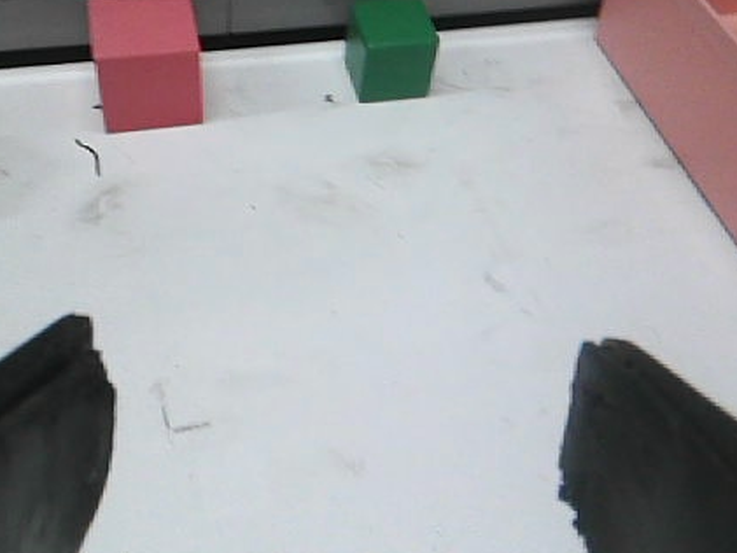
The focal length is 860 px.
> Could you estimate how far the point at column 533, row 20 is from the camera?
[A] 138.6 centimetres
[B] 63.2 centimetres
B
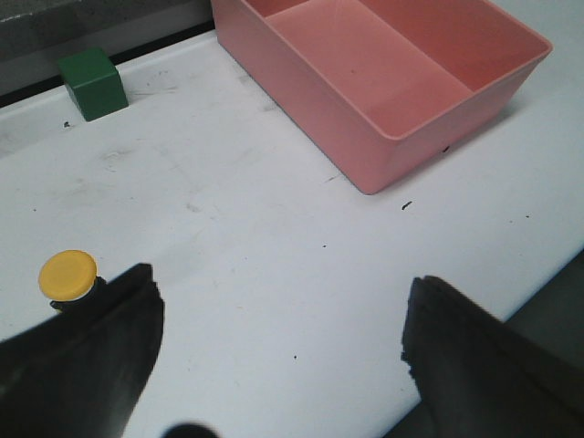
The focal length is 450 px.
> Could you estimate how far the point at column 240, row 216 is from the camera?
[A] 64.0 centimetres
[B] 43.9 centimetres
B
